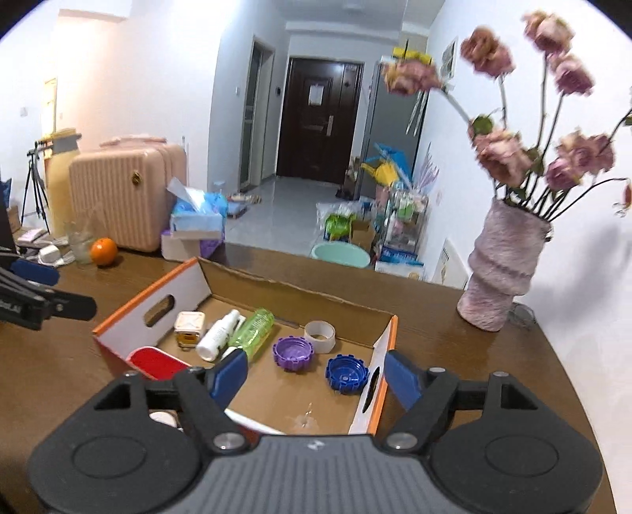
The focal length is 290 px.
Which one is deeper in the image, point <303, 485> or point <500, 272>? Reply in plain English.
Point <500, 272>.
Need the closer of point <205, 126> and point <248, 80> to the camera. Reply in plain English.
Point <205, 126>, I think.
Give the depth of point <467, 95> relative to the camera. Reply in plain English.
Depth: 1.2 m.
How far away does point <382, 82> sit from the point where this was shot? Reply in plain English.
2.3 m from the camera.
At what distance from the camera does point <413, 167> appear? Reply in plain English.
About 2.7 m from the camera.
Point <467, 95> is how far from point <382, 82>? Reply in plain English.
approx 1.4 m
